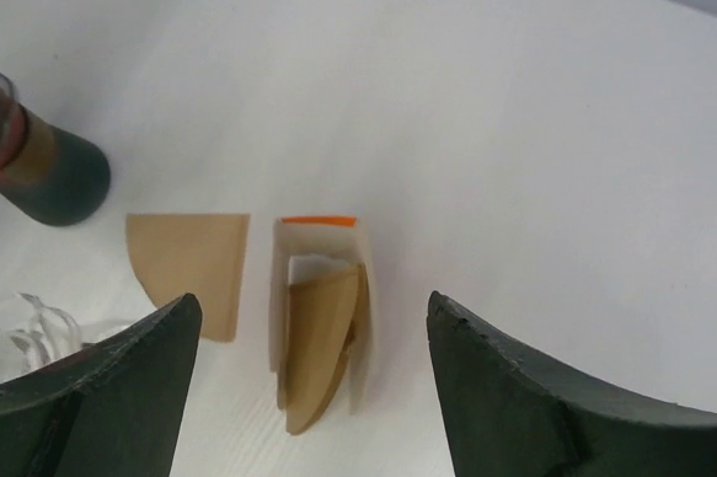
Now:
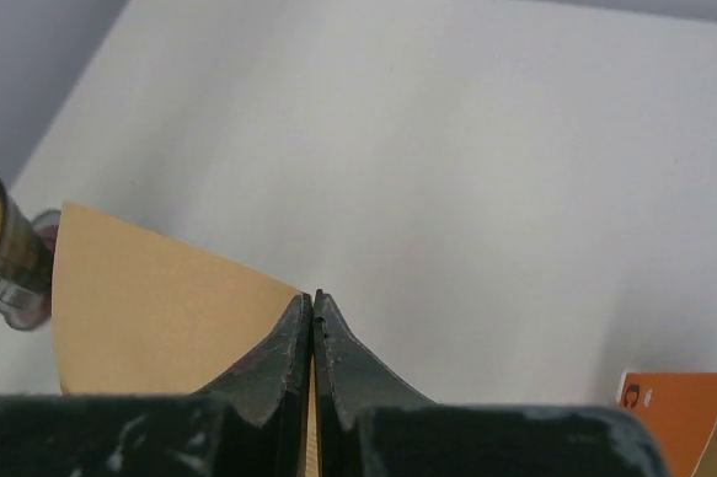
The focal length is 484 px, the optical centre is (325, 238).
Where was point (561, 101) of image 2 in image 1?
[502, 39]
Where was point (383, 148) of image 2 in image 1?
[332, 58]
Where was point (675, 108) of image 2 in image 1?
[595, 61]
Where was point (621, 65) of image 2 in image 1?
[557, 15]
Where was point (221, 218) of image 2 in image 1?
[158, 107]
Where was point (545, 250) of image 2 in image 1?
[471, 170]
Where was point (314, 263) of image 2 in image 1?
[253, 162]
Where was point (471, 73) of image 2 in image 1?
out of view
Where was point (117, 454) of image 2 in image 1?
on the gripper
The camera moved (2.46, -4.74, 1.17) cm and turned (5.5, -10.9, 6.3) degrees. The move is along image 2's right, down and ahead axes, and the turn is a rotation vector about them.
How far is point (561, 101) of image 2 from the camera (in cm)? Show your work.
Match in image 1: (502, 39)
Lens distortion: small
Corrected for the turn = (502, 39) rotated by (-5.5, 10.9, -6.3) degrees = (584, 53)
Shift in y = 53 − 101 = -48 px
Pixels from centre = 53 − 238 = -185 px
Depth = (focal length × move down − pixels from centre × move ahead) / shift = (484 × (-4.74) − (-185) × 1.17) / (-48) = (-2294.16 − (-216.45)) / (-48) = -2077.71 / (-48) = 43.3 cm
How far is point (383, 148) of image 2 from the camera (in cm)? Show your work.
Match in image 1: (332, 58)
Lens distortion: small
Corrected for the turn = (332, 58) rotated by (-5.5, 10.9, -6.3) degrees = (406, 102)
Shift in y = 102 − 148 = -46 px
Pixels from centre = 102 − 238 = -136 px
Depth = (focal length × move down − pixels from centre × move ahead) / shift = (484 × (-4.74) − (-136) × 1.17) / (-46) = (-2294.16 − (-159.12)) / (-46) = -2135.04 / (-46) = 46.4 cm
